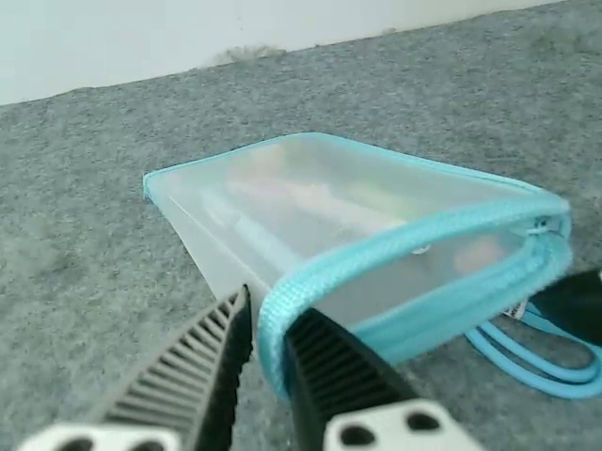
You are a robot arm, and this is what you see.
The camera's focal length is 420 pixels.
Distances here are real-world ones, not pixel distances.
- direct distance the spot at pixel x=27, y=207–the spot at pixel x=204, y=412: 27.9 cm.
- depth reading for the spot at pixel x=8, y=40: 35.6 cm.
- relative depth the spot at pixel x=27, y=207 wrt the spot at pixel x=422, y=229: 18.0 cm.
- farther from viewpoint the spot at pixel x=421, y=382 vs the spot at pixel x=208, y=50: The spot at pixel x=208, y=50.
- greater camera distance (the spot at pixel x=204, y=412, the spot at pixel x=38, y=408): The spot at pixel x=38, y=408.
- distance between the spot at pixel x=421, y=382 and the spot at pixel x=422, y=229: 10.6 cm.
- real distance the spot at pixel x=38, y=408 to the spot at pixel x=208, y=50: 32.4 cm.
